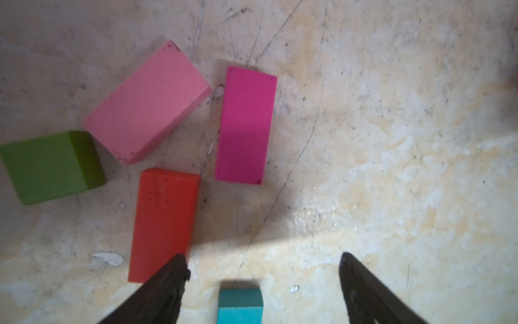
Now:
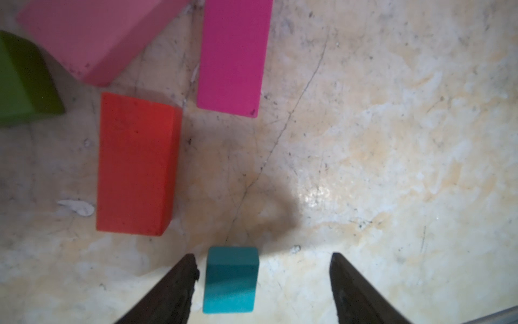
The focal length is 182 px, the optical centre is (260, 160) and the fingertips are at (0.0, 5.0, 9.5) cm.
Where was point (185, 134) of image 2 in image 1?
[202, 195]
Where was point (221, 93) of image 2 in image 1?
[234, 167]
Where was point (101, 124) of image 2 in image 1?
[138, 192]
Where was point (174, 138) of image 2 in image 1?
[193, 198]
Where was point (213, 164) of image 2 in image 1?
[224, 218]
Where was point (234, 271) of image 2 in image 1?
[241, 311]
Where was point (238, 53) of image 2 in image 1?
[248, 137]
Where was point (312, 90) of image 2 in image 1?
[306, 155]
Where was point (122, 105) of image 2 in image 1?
[155, 177]
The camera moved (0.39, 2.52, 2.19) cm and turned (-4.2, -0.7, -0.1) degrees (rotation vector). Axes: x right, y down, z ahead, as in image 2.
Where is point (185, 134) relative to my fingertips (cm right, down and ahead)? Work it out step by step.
Same point in image 1: (202, 195)
Lens distortion: small, but non-square pixels can throw off triangulation
Depth ≈ 9.7 cm
Right of the camera = (x - centre x) × depth / focal length = (185 - 260) × 9.7 / 182 = -4.0 cm
Down from the camera = (y - centre y) × depth / focal length = (134 - 160) × 9.7 / 182 = -1.4 cm
From the fingertips = (right, down, depth) - fingertips = (-4.0, -1.4, 9.7) - (0.0, 5.0, 9.5) = (-4.0, -6.4, 0.2) cm
Between the fingers? no
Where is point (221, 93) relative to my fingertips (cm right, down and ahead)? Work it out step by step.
Same point in image 1: (234, 167)
Lens distortion: small, but non-square pixels can throw off triangulation
Depth ≈ 8.3 cm
Right of the camera ≈ -1.8 cm
Down from the camera ≈ -2.9 cm
From the fingertips = (right, down, depth) - fingertips = (-1.8, -2.9, 8.3) - (0.0, 5.0, 9.5) = (-1.8, -7.9, -1.2) cm
Between the fingers? no
